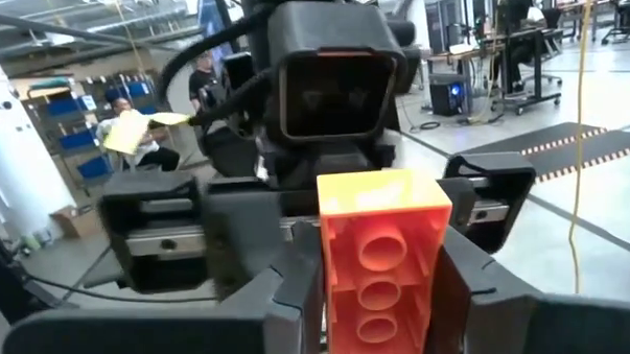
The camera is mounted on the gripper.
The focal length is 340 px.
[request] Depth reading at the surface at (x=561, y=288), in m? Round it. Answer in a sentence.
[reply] The surface at (x=561, y=288) is at a depth of 1.7 m.
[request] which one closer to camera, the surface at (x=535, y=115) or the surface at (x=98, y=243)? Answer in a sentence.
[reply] Comparing how far the surface at (x=535, y=115) and the surface at (x=98, y=243) are from the camera, the nearer is the surface at (x=98, y=243).
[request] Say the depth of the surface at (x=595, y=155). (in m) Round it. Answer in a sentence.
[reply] The estimated depth of the surface at (x=595, y=155) from the camera is 2.9 m.
